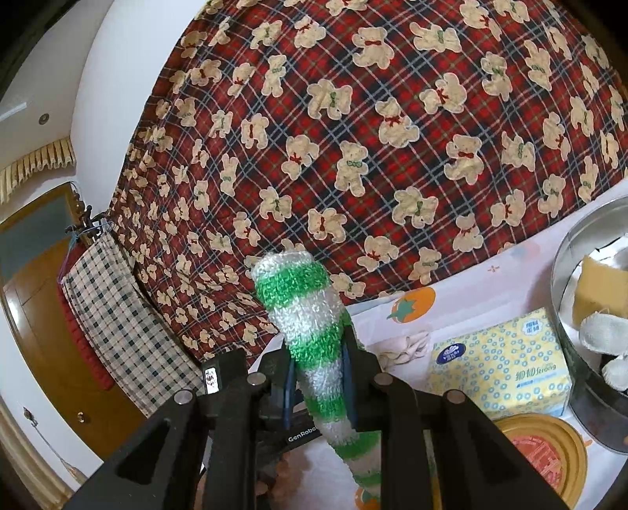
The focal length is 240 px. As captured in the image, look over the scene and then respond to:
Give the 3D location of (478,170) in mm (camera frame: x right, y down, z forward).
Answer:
(231, -144, 266)

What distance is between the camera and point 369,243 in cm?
39.8

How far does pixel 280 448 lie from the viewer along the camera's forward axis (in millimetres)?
160

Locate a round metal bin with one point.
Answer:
(589, 314)

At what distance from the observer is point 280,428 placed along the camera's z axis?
0.066 m

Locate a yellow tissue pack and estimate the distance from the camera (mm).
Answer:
(502, 365), 135 mm

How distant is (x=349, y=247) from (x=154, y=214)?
60.5cm

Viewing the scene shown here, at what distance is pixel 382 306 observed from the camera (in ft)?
1.531

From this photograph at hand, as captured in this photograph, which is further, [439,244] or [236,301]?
[236,301]

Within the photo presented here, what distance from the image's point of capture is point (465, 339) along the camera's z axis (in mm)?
192

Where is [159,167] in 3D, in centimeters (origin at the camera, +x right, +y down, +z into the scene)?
(-43.1, -28.2, 51.4)

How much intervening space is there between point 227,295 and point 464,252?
59.7 cm

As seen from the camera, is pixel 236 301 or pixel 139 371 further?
pixel 139 371

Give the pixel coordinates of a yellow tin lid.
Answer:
(546, 451)

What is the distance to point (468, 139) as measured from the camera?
0.248m

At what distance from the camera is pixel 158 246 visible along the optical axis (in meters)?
0.666

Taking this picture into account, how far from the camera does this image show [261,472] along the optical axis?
0.477ft

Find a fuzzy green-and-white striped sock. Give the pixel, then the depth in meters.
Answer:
(302, 314), 0.099 meters

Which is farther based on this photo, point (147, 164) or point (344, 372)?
point (147, 164)

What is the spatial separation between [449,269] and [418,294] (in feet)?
0.242

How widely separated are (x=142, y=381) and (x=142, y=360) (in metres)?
0.100
